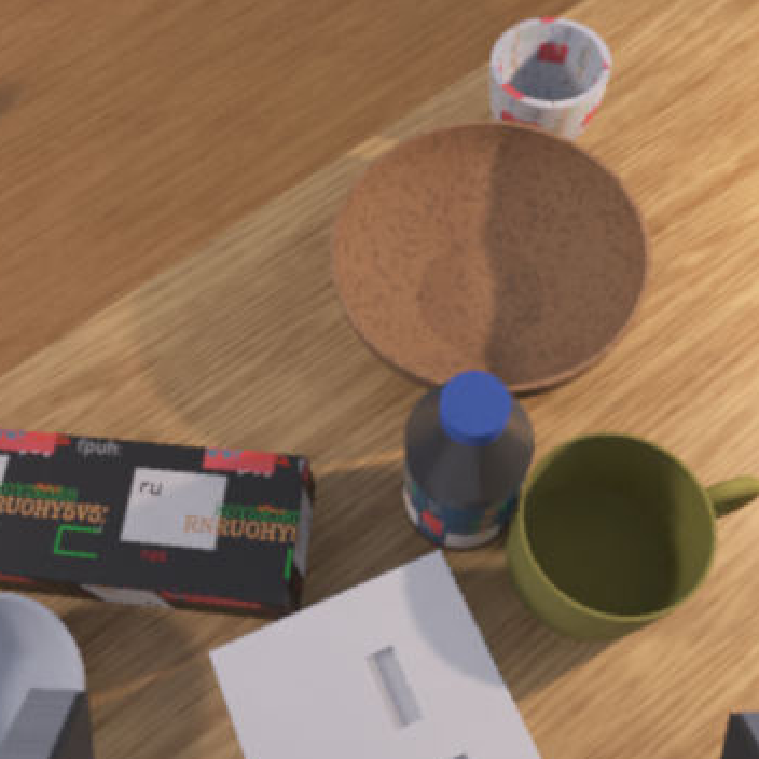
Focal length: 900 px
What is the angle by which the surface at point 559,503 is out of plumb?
About 89 degrees
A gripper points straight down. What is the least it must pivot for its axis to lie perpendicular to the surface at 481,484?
About 59 degrees
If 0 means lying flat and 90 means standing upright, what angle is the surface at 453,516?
About 90 degrees
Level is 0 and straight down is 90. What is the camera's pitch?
About 66 degrees
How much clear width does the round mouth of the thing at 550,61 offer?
About 6.5 centimetres
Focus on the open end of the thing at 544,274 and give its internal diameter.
About 17.6 centimetres
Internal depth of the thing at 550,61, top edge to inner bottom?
About 6.0 centimetres
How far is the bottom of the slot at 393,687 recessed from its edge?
About 0.5 centimetres
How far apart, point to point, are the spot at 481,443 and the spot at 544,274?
About 21.4 centimetres
